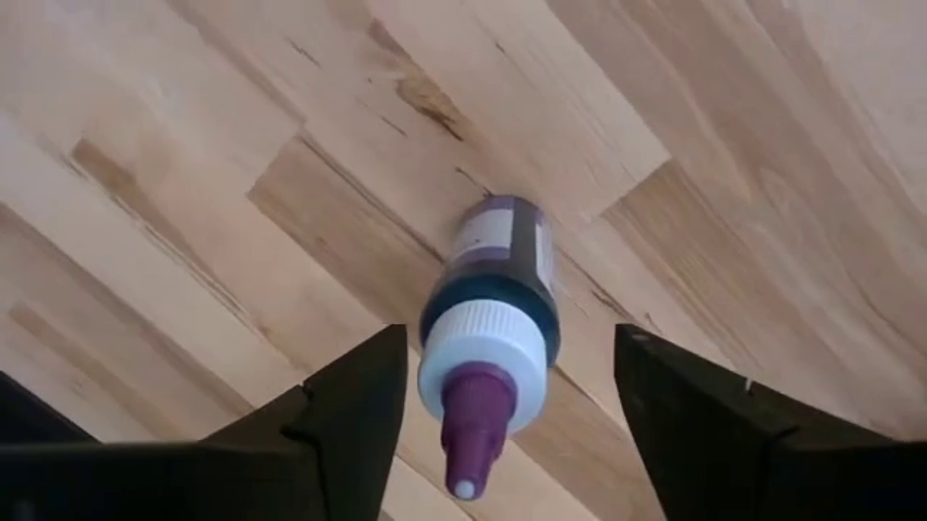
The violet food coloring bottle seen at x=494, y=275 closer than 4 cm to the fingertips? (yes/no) yes
